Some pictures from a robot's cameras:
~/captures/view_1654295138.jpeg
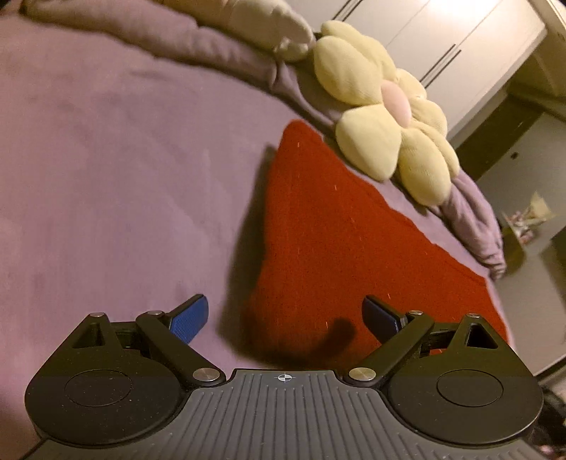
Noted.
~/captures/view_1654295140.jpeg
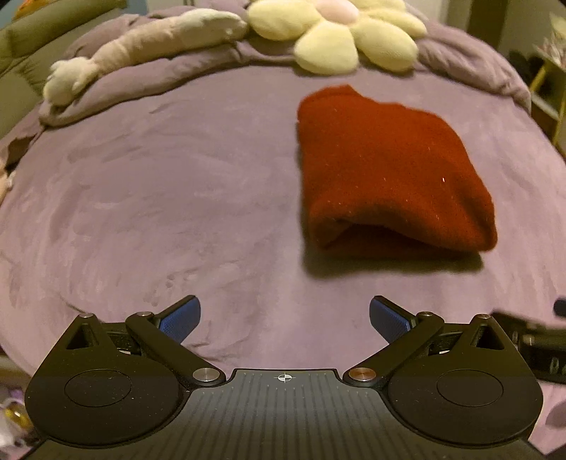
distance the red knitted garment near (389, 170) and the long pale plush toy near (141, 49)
746 millimetres

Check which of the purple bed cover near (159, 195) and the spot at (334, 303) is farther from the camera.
the purple bed cover near (159, 195)

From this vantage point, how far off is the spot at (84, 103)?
527 millimetres

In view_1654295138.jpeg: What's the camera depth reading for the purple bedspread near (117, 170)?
174 millimetres

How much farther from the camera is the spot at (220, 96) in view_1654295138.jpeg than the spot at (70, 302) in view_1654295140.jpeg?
95 millimetres

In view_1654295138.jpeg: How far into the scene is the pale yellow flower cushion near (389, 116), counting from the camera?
523 millimetres

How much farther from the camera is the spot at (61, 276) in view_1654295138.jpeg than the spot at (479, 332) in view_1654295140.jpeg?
33 millimetres

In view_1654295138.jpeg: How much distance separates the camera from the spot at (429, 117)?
635 millimetres

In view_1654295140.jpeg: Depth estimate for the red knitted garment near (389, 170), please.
239 millimetres

